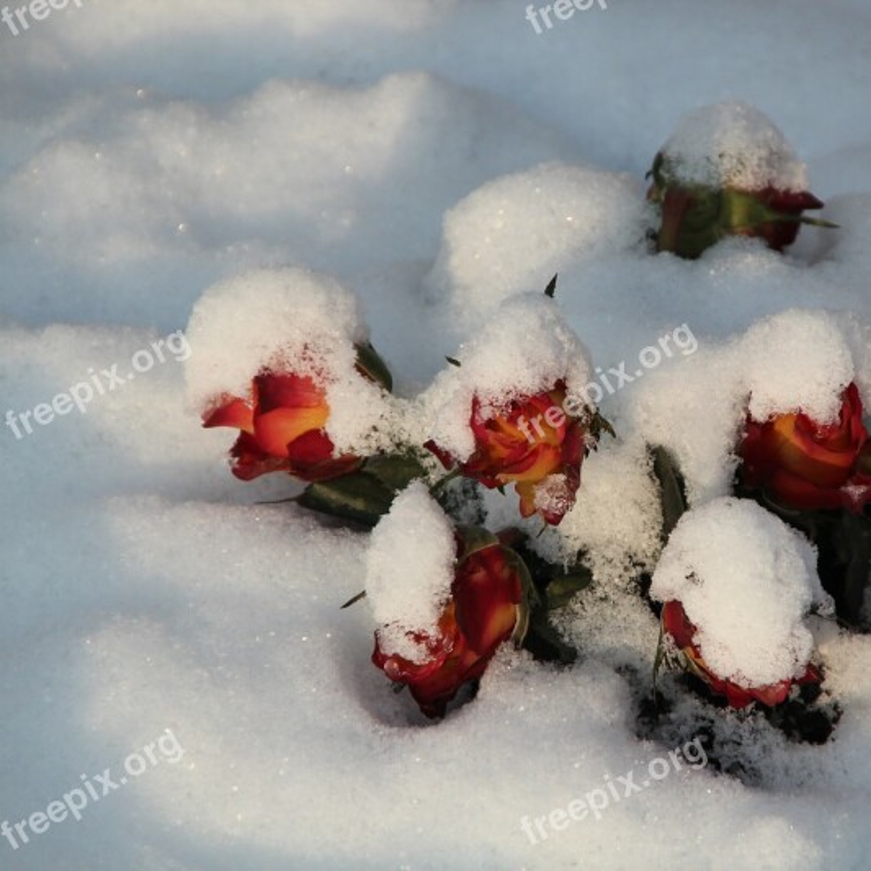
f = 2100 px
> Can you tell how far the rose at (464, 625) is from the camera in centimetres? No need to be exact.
62
